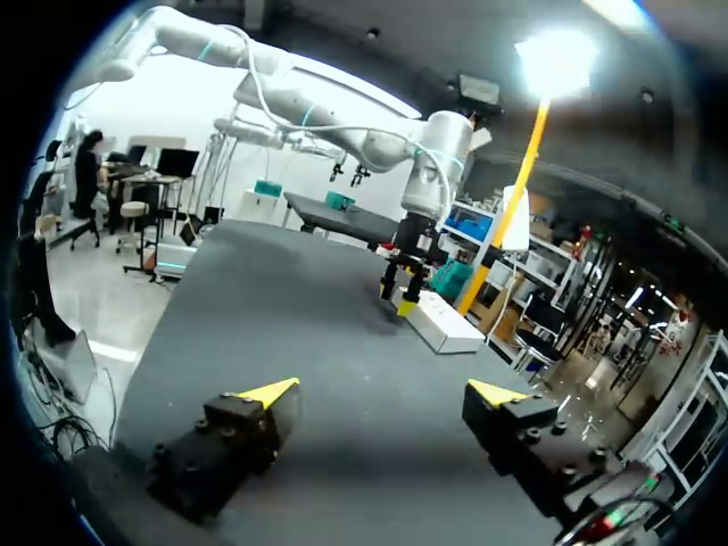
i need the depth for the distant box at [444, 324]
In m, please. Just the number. 0.47
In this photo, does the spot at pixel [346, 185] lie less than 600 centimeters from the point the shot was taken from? Yes
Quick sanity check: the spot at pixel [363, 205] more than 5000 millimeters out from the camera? No
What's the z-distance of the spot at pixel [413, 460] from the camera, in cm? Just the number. 21
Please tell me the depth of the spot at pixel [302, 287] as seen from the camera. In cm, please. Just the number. 47
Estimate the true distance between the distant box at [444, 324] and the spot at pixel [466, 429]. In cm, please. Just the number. 23
